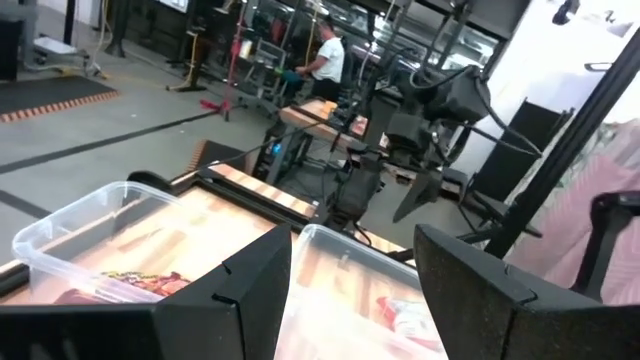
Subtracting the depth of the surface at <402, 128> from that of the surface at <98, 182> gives 1.53 metres.
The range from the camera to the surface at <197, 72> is 4.34 metres.
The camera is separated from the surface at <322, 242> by 0.57 metres.
